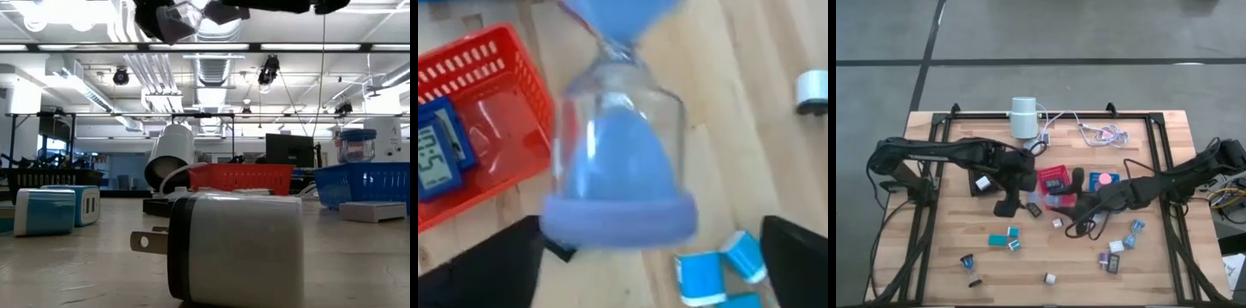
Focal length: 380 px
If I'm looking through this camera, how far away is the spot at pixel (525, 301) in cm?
9.0 cm
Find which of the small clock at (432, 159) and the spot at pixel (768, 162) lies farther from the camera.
the spot at pixel (768, 162)
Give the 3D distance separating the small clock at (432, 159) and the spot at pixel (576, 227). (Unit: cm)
23.6 cm
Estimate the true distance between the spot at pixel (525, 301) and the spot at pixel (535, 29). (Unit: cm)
29.4 cm
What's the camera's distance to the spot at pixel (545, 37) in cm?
33.9 cm
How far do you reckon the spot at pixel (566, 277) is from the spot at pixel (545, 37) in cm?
20.8 cm
